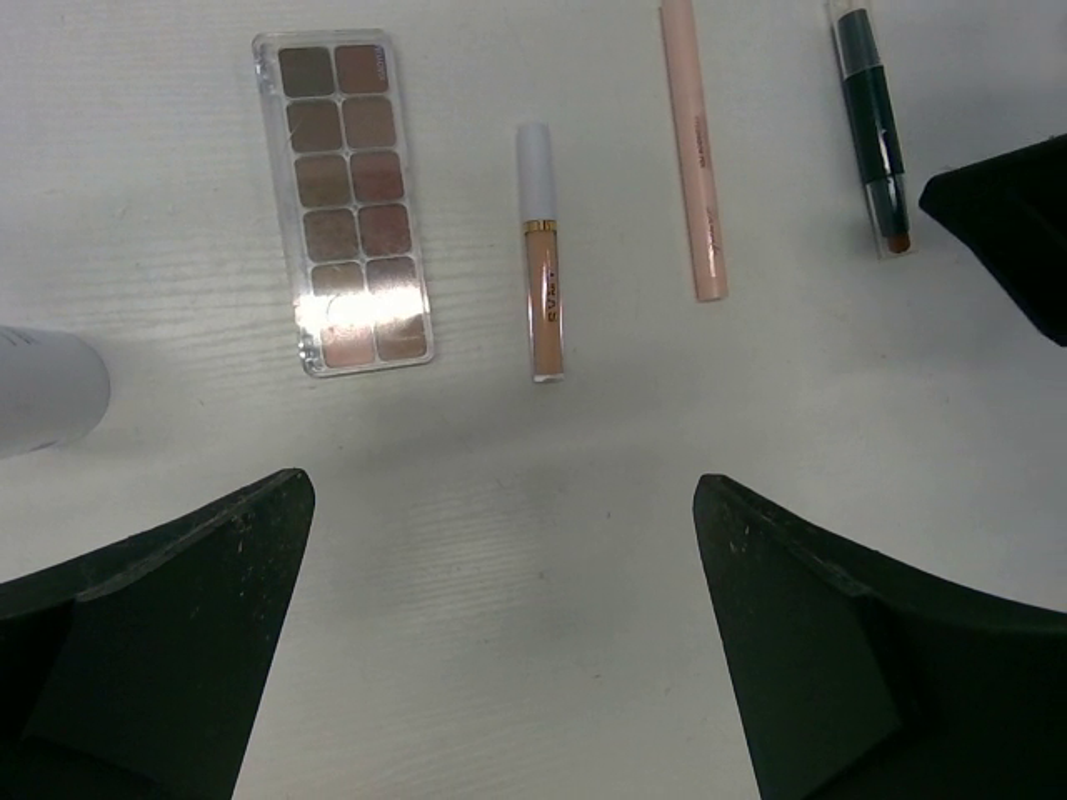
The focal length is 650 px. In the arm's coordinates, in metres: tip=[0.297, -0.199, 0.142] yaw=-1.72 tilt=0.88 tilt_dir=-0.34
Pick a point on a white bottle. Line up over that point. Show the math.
White bottle: pixel (40, 389)
Where the gripper would land: (444, 443)
Gap right in the image ≈ -0.130 m
Gap up in the image ≈ 0.021 m
Image right, in the arm's axes = (cos(yaw), sin(yaw)) = (cos(-1.72), sin(-1.72)) = (-0.149, -0.989)
Image up, in the arm's axes = (-sin(yaw), cos(yaw)) = (0.989, -0.149)
Move = gap right × image right + gap up × image up = -0.130 × (-0.149, -0.989) + 0.021 × (0.989, -0.149) = (0.040, 0.125) m
New position = tip + move = (0.297, -0.199) + (0.040, 0.125) = (0.337, -0.074) m
Distance to move = √(0.040² + 0.125²) = 0.131 m
Lined up before moving (within 0.02 m)? 0.131 ≥ 0.02, so no
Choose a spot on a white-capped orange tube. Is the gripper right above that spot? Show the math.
White-capped orange tube: pixel (542, 250)
Where the gripper would land: (444, 443)
Gap right in the image ≈ 0.039 m
Gap up in the image ≈ 0.080 m
Image right, in the arm's axes = (cos(yaw), sin(yaw)) = (cos(-1.72), sin(-1.72)) = (-0.149, -0.989)
Image up, in the arm's axes = (-sin(yaw), cos(yaw)) = (0.989, -0.149)
Move = gap right × image right + gap up × image up = 0.039 × (-0.149, -0.989) + 0.080 × (0.989, -0.149) = (0.073, -0.050) m
New position = tip + move = (0.297, -0.199) + (0.073, -0.050) = (0.370, -0.249) m
Distance to move = √(0.073² + (-0.050)²) = 0.088 m
Lined up (within 0.02 m)? 0.088 ≥ 0.02, so no
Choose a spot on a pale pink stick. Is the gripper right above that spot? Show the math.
Pale pink stick: pixel (691, 147)
Where the gripper would land: (444, 443)
Gap right in the image ≈ 0.105 m
Gap up in the image ≈ 0.129 m
Image right, in the arm's axes = (cos(yaw), sin(yaw)) = (cos(-1.72), sin(-1.72)) = (-0.149, -0.989)
Image up, in the arm's axes = (-sin(yaw), cos(yaw)) = (0.989, -0.149)
Move = gap right × image right + gap up × image up = 0.105 × (-0.149, -0.989) + 0.129 × (0.989, -0.149) = (0.112, -0.123) m
New position = tip + move = (0.297, -0.199) + (0.112, -0.123) = (0.409, -0.322) m
Distance to move = √(0.112² + (-0.123)²) = 0.166 m
Lined up (within 0.02 m)? 0.166 ≥ 0.02, so no
